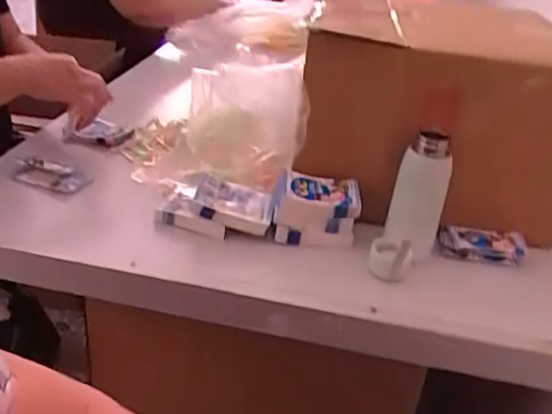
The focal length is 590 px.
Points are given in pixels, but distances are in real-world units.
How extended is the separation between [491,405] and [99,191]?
69.1 cm

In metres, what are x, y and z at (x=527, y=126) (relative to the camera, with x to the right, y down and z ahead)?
(0.301, -0.096, 0.709)

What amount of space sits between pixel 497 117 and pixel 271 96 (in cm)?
27.2

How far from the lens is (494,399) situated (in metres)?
0.805

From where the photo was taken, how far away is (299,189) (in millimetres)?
771

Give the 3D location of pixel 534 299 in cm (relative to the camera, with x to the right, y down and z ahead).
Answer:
(30.5, 10.9, 69.9)

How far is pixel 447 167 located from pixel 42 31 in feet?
4.360

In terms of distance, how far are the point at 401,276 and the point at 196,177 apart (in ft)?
0.950

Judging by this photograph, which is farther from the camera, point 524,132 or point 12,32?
point 12,32

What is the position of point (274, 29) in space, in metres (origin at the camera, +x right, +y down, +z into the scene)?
(-0.004, -0.421, 1.391)

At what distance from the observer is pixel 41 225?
3.517ft

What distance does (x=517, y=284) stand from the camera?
2.375 ft

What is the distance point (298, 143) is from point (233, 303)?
229 millimetres

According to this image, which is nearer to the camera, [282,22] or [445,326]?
[445,326]

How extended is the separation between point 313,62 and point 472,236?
31.1 cm

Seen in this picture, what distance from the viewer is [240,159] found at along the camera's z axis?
78.8 centimetres

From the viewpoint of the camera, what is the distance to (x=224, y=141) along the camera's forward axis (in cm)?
77.9

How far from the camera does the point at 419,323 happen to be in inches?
26.23

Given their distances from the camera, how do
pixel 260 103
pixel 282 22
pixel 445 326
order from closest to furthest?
pixel 445 326
pixel 260 103
pixel 282 22

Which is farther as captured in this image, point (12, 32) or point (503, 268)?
point (12, 32)

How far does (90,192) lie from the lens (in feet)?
3.297

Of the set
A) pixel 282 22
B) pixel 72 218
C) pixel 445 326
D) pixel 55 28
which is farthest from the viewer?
pixel 55 28

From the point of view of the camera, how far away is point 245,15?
4.601 ft
